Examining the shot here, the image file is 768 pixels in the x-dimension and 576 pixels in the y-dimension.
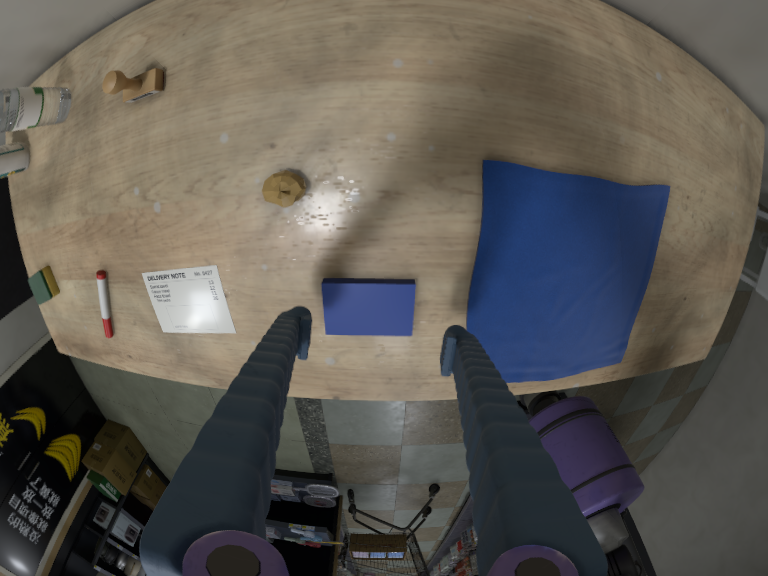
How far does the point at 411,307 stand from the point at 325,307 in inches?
4.09

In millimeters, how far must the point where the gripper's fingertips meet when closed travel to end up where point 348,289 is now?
81

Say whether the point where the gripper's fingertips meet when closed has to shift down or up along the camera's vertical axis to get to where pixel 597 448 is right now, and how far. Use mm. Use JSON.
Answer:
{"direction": "down", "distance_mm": 348}

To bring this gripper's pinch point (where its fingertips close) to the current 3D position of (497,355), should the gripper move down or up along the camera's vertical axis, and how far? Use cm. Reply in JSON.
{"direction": "down", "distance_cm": 4.6}

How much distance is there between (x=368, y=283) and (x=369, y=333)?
0.069 meters

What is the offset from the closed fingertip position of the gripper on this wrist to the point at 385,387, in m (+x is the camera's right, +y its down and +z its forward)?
(0.009, 0.098, 0.142)

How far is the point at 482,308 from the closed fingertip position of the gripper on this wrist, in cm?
15.8

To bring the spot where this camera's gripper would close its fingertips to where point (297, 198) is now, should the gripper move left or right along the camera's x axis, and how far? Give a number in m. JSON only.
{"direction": "left", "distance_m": 0.085}

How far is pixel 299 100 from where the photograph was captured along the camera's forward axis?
27.3 centimetres

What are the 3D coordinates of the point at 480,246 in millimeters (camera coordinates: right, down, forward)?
(113, -49, 340)

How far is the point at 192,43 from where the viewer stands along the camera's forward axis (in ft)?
0.746

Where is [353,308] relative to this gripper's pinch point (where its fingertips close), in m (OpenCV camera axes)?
(-0.029, -0.028, 0.064)

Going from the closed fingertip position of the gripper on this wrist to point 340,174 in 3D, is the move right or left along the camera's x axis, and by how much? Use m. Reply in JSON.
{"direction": "left", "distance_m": 0.040}

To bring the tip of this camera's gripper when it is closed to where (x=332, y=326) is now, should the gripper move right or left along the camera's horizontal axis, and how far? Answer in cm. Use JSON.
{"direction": "left", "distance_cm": 5.7}

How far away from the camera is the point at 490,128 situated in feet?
0.939

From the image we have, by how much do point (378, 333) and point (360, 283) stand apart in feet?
0.235

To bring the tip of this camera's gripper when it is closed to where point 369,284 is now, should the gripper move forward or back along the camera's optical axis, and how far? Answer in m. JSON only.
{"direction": "forward", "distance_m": 0.051}

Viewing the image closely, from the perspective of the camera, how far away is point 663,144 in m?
0.271

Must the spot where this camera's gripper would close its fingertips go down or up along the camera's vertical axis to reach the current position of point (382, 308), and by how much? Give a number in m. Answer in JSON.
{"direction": "up", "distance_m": 0.028}

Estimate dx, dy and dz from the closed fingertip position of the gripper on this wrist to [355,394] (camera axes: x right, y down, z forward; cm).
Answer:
(-3.7, 11.2, 14.8)
